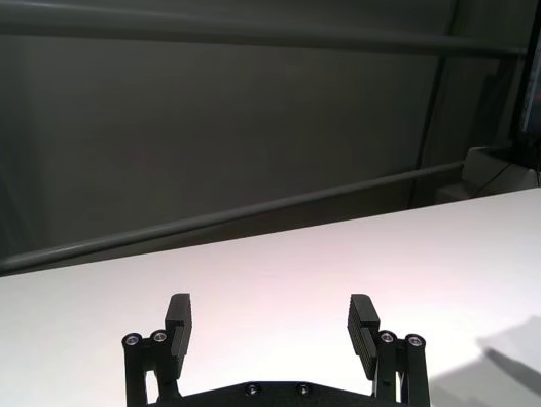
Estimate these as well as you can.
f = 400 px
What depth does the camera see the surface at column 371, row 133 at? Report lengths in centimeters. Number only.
129.3
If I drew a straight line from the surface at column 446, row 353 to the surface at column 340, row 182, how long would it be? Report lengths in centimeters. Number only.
97.9
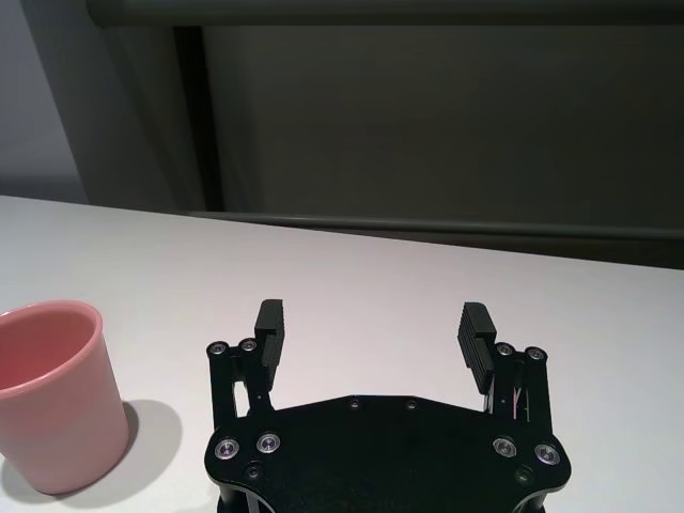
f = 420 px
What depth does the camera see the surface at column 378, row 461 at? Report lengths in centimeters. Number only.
10.1
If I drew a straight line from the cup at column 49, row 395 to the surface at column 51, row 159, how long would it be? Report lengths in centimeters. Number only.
54.3
